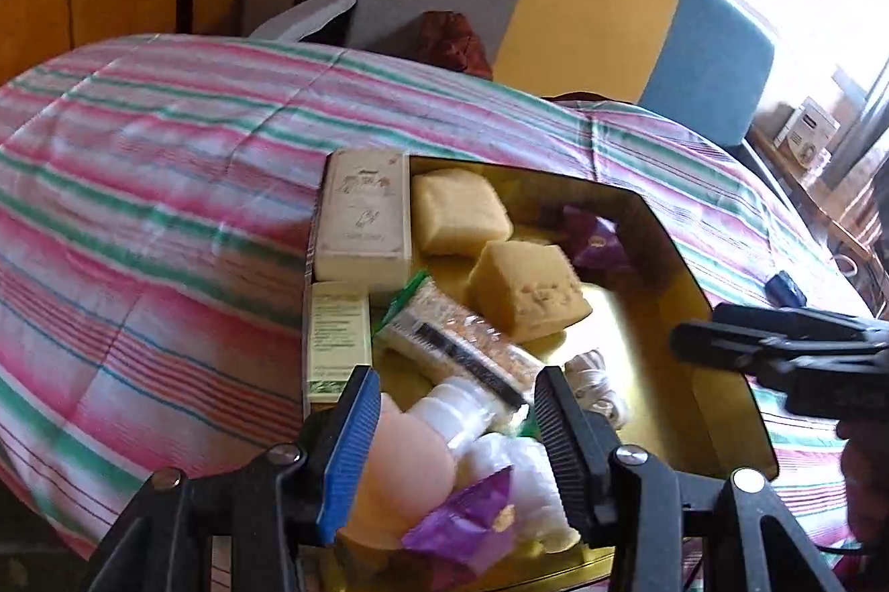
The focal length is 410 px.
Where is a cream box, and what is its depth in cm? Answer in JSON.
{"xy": [365, 220], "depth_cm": 23.2}
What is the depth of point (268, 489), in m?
0.061
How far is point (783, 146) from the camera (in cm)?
105.5
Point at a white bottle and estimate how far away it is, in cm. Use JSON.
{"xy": [459, 405], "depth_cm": 19.2}
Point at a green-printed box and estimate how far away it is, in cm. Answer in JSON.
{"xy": [339, 341], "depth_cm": 20.2}
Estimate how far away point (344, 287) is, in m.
0.225
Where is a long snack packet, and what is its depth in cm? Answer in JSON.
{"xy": [459, 341], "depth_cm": 22.3}
